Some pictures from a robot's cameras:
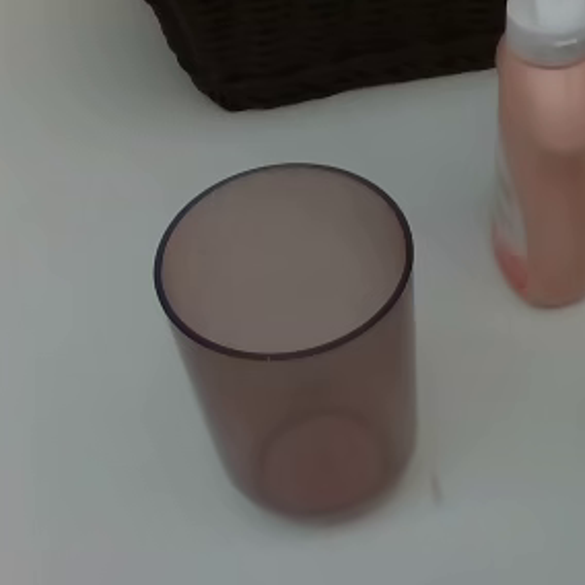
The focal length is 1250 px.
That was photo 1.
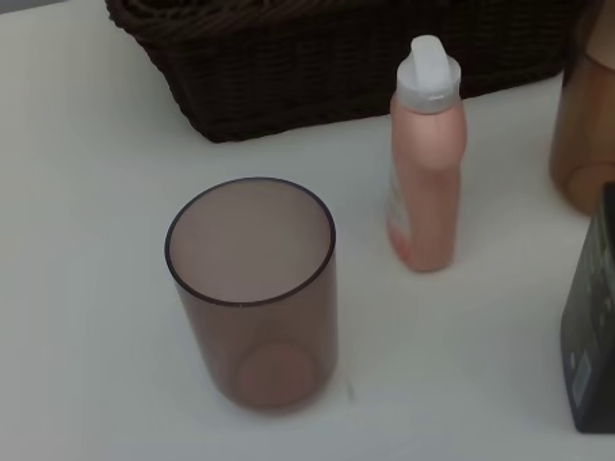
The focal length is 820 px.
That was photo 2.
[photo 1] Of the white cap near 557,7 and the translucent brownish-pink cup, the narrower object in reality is the white cap.
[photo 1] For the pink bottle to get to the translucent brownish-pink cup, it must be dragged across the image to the left.
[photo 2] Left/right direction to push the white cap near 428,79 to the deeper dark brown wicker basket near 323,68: left.
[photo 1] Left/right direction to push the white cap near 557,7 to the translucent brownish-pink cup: left.
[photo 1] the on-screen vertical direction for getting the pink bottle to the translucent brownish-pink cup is down
